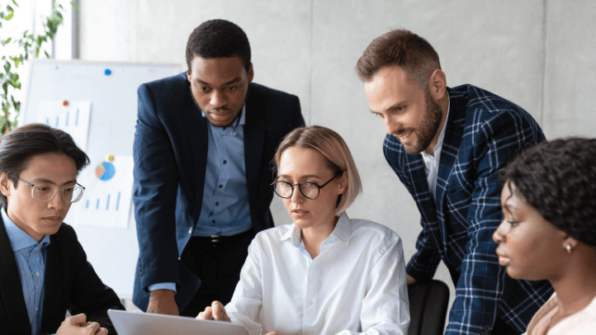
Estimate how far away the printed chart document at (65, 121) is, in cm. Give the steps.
Opposite edges: (37, 122), (89, 122)
True size ≈ 30.6 cm
Size in pixels = 89 - 37 = 52 px
Focal length ≈ 600 px
Depth = focal length · true size / size in pixels = 600 · 30.6 / 52 = 353.1 cm
